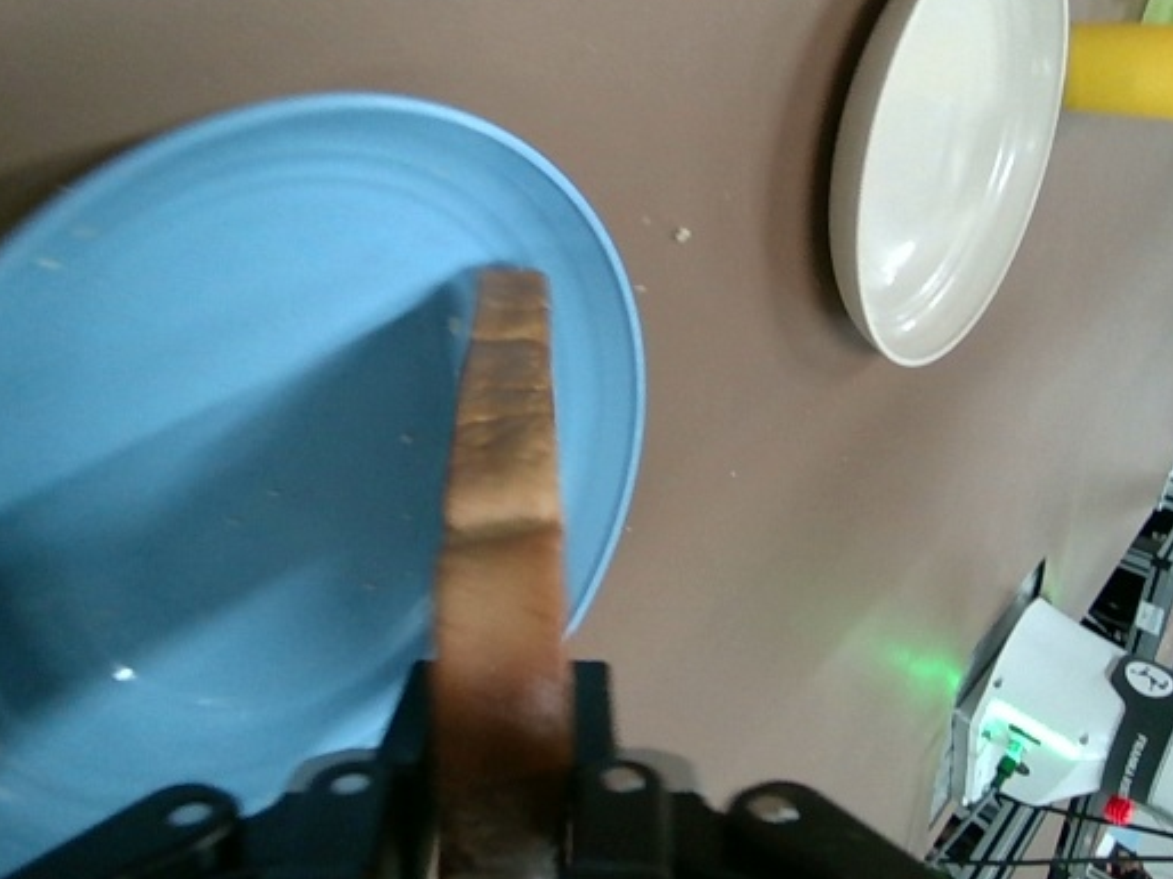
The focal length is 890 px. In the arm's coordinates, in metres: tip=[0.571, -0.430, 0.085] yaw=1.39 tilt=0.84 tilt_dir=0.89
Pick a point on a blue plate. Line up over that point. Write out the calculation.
Blue plate: at (140, 503)
Where the gripper would land: (280, 520)
Gap right in the picture ≈ -0.030 m
Gap up in the picture ≈ 0.020 m
Picture right, in the arm's axes = (cos(yaw), sin(yaw)) = (cos(1.39), sin(1.39)) = (0.180, 0.984)
Picture up, in the arm's axes = (-sin(yaw), cos(yaw)) = (-0.984, 0.180)
Move = gap right × picture right + gap up × picture up = -0.030 × (0.180, 0.984) + 0.020 × (-0.984, 0.180) = (-0.025, -0.026) m
New position = tip + move = (0.571, -0.430) + (-0.025, -0.026) = (0.546, -0.456) m
Distance to move = √((-0.025)² + (-0.026)²) = 0.036 m
Lined up before the move (within 0.02 m)? 0.036 ≥ 0.02, so no
